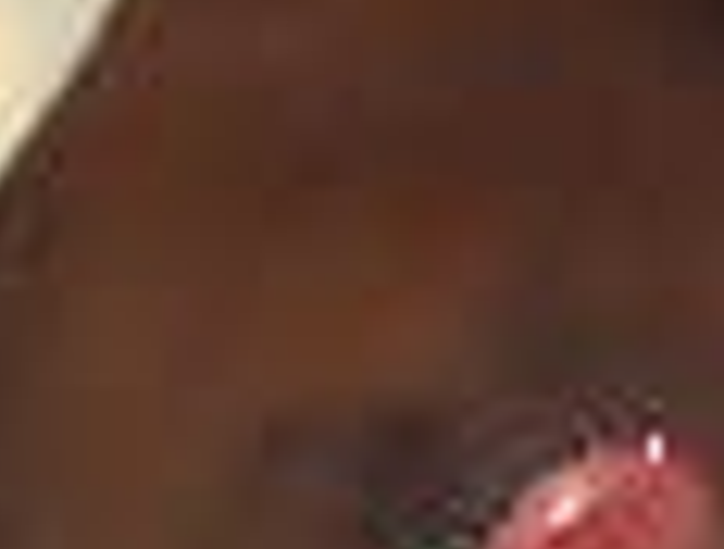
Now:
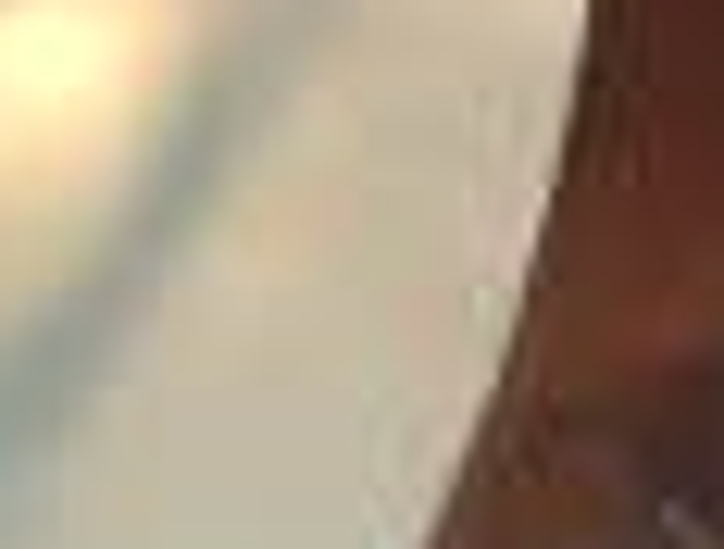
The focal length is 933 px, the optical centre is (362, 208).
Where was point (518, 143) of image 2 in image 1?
out of view
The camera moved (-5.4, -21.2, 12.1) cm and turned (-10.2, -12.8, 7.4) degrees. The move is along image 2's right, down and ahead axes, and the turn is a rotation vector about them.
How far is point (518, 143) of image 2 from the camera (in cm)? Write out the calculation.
Same point in image 1: out of view, so can't triangulate
Depth ≈ 19.8 cm
